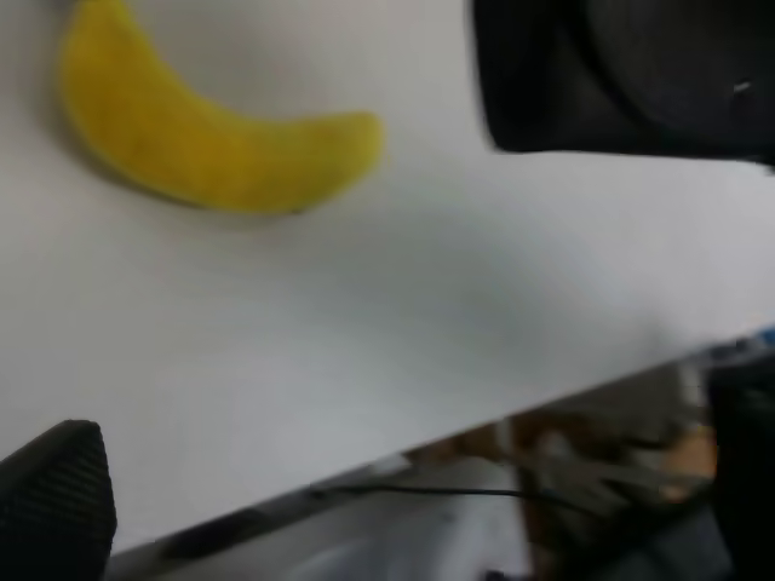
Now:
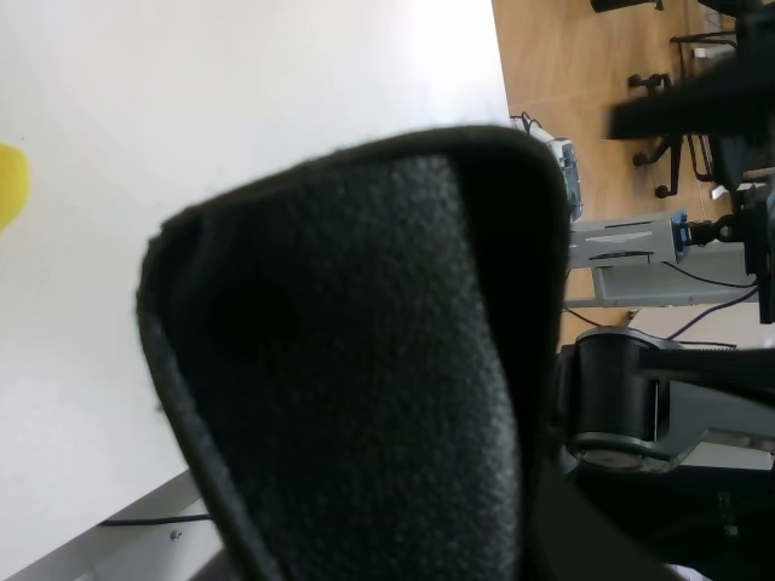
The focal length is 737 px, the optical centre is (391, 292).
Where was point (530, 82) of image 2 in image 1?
out of view
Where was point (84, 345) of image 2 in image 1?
[418, 297]
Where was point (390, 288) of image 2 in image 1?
moved
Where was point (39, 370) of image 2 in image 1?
[382, 311]
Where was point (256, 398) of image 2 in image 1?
moved
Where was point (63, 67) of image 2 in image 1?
[419, 63]
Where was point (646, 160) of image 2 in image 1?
out of view
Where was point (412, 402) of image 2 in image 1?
moved
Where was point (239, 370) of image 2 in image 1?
moved
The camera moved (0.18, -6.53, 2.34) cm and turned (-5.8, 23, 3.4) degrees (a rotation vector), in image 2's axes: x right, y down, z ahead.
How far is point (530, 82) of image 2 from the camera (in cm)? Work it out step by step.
In image 1: out of view, so can't triangulate
Depth ≈ 265.6 cm
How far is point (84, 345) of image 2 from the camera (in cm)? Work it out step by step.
In image 1: (418, 297)
Lens distortion: small
With the camera's turn undone = (418, 297) rotated by (5.8, -23, -3.4) degrees = (107, 227)
Shift in y = 227 - 345 = -118 px
Pixels from centre = 227 - 292 = -65 px
Depth = (focal length * move down - pixels from centre * move ahead) / shift = (737 * (-6.53) - (-65) * 2.34) / (-118) = (-4812.61 - (-152.1)) / (-118) = -4660.51 / (-118) = 39.5 cm
